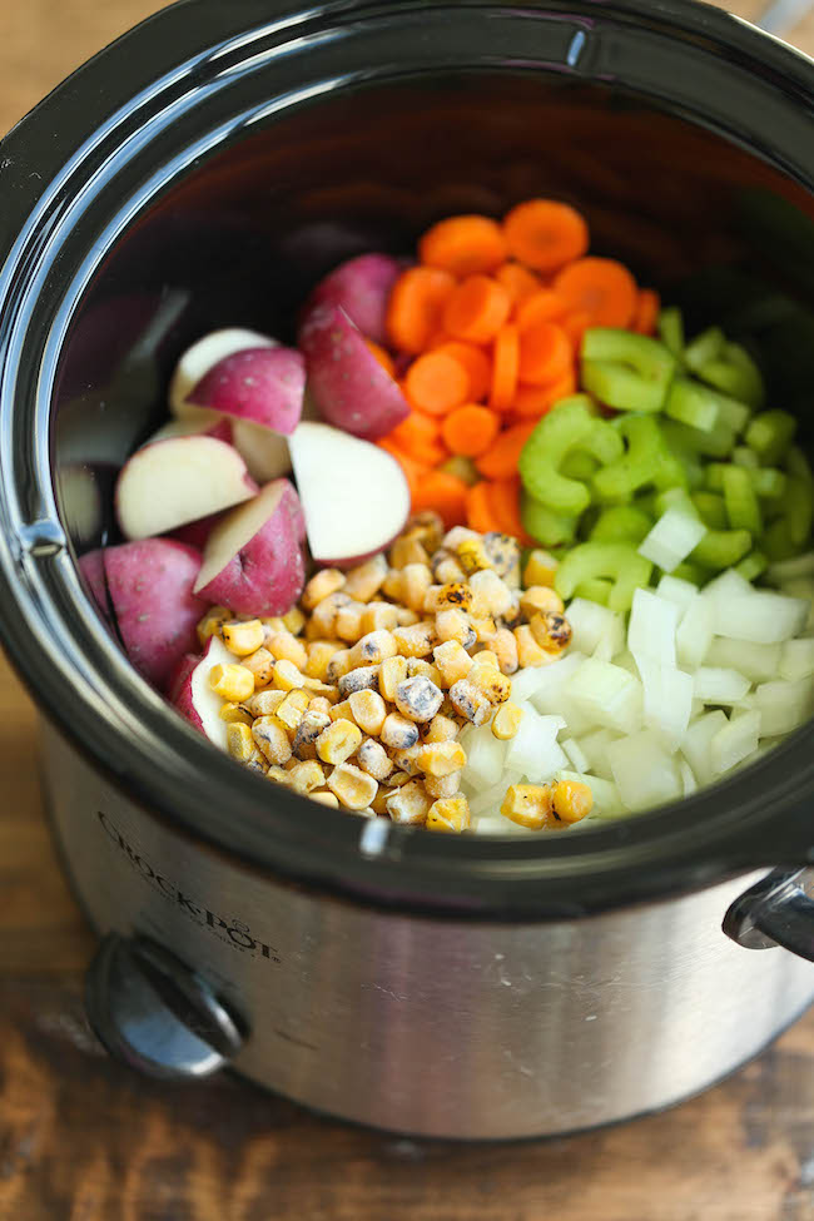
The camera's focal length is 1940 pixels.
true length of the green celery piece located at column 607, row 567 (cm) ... 2.7
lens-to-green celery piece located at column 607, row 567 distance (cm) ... 56.4
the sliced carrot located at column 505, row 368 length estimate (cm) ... 2.6
